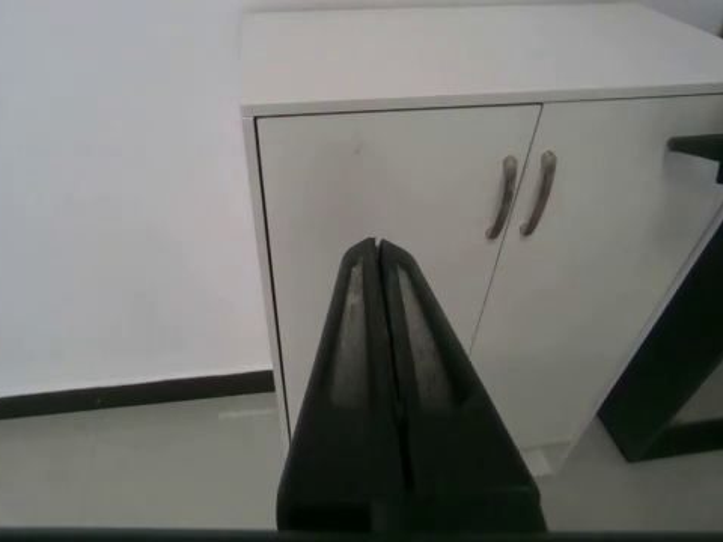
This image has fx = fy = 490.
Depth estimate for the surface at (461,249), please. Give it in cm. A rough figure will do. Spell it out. Forty-nine centimetres.
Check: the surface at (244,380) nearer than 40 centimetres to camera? No.
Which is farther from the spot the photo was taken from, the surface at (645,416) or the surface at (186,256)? The surface at (645,416).
